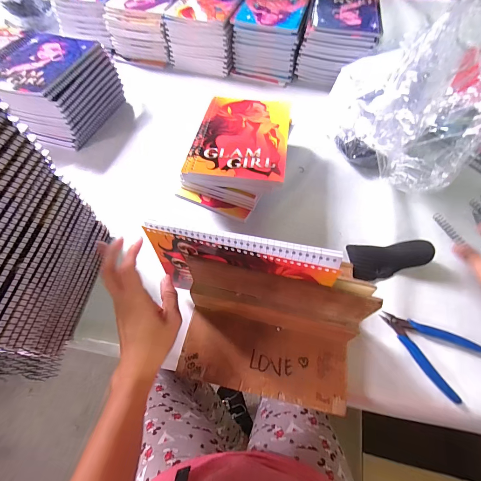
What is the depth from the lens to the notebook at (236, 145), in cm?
46.1
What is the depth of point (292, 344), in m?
0.249
